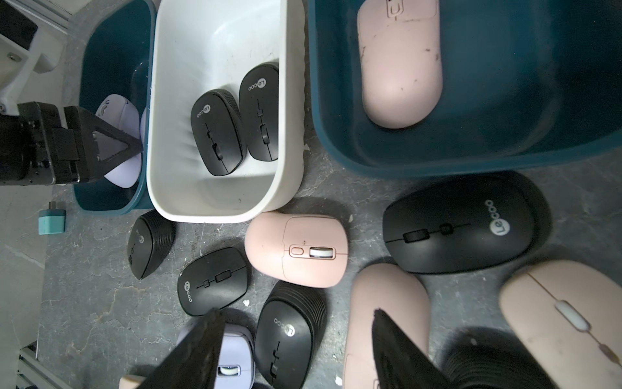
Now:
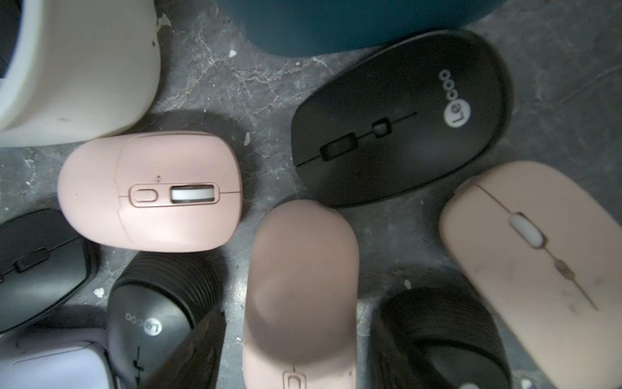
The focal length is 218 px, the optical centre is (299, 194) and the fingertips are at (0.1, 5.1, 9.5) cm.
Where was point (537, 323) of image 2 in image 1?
out of view
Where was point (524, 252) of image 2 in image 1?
[570, 332]
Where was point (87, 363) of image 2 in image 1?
[241, 347]
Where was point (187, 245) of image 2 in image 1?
[314, 283]
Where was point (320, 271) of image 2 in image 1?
[402, 316]
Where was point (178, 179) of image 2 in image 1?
[314, 243]
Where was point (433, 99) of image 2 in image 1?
[482, 216]
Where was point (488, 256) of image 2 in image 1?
[539, 330]
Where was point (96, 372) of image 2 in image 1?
[245, 354]
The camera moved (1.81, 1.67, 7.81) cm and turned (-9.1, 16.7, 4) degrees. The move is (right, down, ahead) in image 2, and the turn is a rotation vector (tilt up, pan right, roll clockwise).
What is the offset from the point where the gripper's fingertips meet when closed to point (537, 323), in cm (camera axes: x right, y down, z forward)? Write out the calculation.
Match in image 1: out of view, so can't triangulate
Estimated depth: about 9.3 cm
Right of the camera: about 10.2 cm
Down from the camera: about 5.1 cm
Offset = (right, down, depth) - fingertips = (10.2, 5.1, 9.3) - (0.1, 5.1, 9.5) = (10.1, 0.0, -0.2) cm
Between the fingers? no
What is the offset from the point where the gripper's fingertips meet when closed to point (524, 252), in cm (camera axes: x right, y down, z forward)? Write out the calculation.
Match in image 1: (570, 332)
Lens distortion: small
With the camera's turn undone = (570, 332) rotated by (9.1, -16.7, -4) degrees = (443, 251)
Disparity in x = 443 - 524 = -81 px
Pixels from centre = 443 - 299 = 144 px
Depth = (focal length * move right - pixels from centre * move ahead) / disparity = (218 * 1.81 - 144 * 7.81) / (-81) = (394.58 - 1124.64) / (-81) = -730.06 / (-81) = 9.0 cm
Right of the camera: about 9.4 cm
Down from the camera: about 2.2 cm
Offset = (right, down, depth) - fingertips = (9.4, 2.2, 9.0) - (0.1, 5.1, 9.5) = (9.3, -2.9, -0.5) cm
Between the fingers? no
